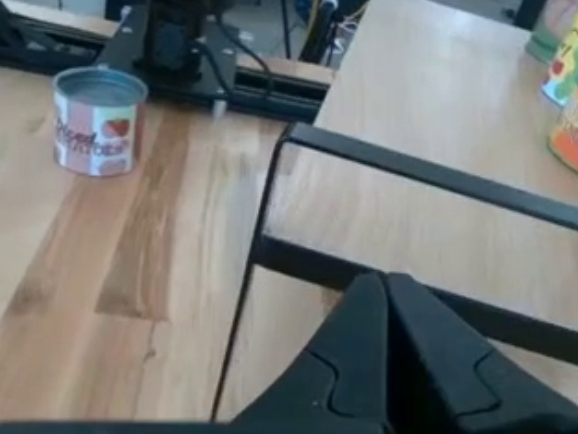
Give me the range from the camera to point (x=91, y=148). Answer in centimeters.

42.7 centimeters

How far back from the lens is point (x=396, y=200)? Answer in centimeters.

20.9 centimeters

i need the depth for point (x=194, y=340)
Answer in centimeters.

33.3 centimeters

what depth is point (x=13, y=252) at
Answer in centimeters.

35.9 centimeters

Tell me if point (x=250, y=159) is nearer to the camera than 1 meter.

yes

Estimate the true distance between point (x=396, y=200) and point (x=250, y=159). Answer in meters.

0.315 meters

